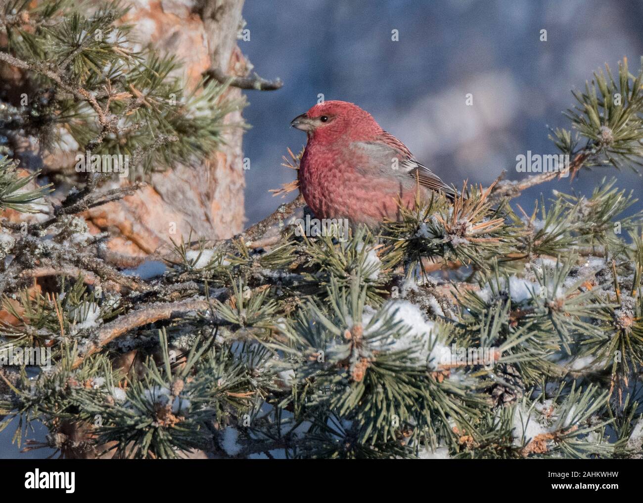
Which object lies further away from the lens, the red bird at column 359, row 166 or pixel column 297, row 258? The red bird at column 359, row 166
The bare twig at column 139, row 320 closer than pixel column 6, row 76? Yes
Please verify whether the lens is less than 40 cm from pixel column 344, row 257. No
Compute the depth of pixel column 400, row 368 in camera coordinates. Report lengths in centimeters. 62.4 cm
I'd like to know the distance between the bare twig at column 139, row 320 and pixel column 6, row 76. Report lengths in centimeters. 37.1 cm
